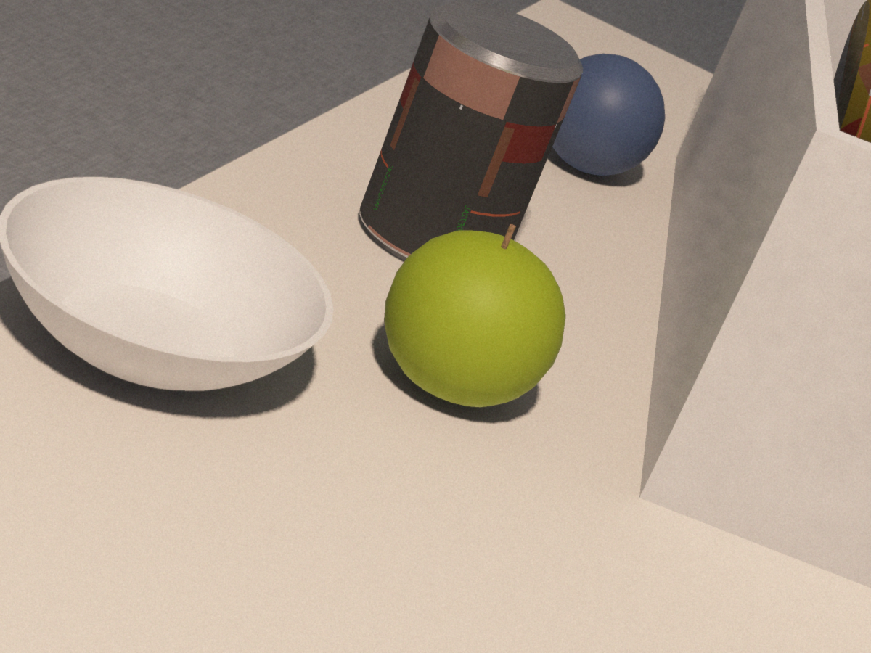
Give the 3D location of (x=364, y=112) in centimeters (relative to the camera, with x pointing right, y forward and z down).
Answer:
(-3.8, 101.9, -11.5)

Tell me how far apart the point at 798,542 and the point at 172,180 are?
5.360 feet

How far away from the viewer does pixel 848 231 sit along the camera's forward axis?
705mm

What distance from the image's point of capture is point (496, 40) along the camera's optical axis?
33.28 inches

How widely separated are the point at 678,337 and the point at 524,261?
0.352ft

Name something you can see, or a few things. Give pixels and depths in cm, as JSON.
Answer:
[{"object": "can", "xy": [469, 127], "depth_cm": 84.2}]

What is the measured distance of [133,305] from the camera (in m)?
0.752

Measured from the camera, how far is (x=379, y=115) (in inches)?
40.28

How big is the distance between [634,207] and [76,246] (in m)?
0.379

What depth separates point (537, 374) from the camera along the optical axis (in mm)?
760

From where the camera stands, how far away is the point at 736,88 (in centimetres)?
96.8

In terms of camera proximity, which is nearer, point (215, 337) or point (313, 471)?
point (313, 471)

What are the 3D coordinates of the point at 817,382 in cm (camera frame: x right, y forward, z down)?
(14.8, 73.3, 2.1)

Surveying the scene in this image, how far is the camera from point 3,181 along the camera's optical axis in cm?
215.7

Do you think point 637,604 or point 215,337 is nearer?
point 637,604

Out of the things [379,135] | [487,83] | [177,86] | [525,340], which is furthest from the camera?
[177,86]

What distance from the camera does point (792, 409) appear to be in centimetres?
74.0

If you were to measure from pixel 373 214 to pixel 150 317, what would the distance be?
0.540 ft
